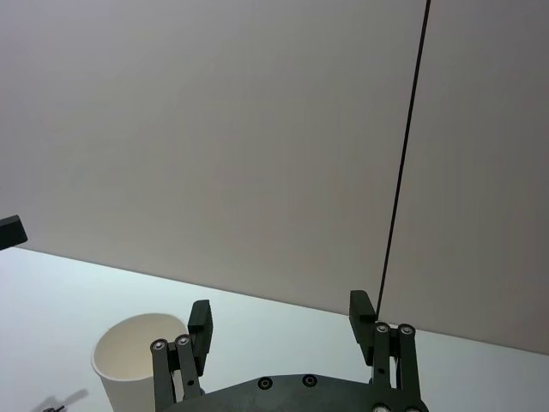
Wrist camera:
(1) Is the spot at pixel (436, 45) nearer than 0.16 m to the camera or not? Answer yes or no.
Solution: no
(2) Tell me the distance from the viewpoint to the spot at pixel (380, 287). Use a full sentence.
Solution: Looking through the camera, the spot at pixel (380, 287) is about 0.49 m away.
(3) Estimate the real-world distance between the spot at pixel (460, 210) and the spot at pixel (436, 45). Use a full sentence.
Solution: The distance separating the spot at pixel (460, 210) and the spot at pixel (436, 45) is roughly 0.20 m.
(4) The spot at pixel (71, 196) is how far from the camera? Use a full sentence.
Solution: The estimated depth of the spot at pixel (71, 196) from the camera is 0.62 m.
(5) Distance between the spot at pixel (380, 287) and the spot at pixel (71, 196) please
Use a full sentence.
Solution: The estimated distance from the spot at pixel (71, 196) to the spot at pixel (380, 287) is 0.56 m.
